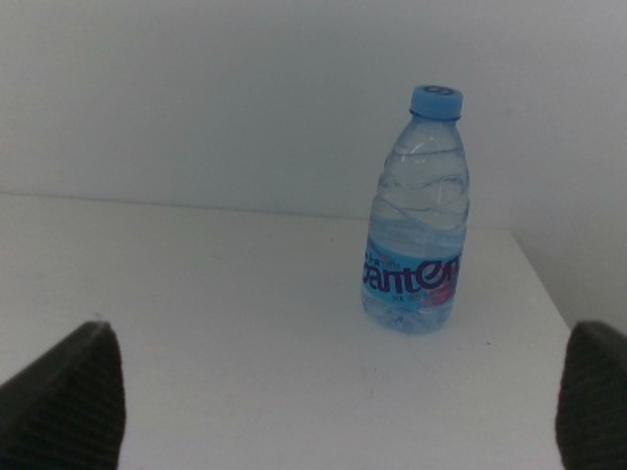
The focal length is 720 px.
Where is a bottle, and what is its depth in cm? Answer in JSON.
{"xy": [423, 202], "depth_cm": 44.2}
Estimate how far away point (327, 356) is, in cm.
45.4
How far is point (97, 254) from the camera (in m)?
0.540
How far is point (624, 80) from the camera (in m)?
0.598
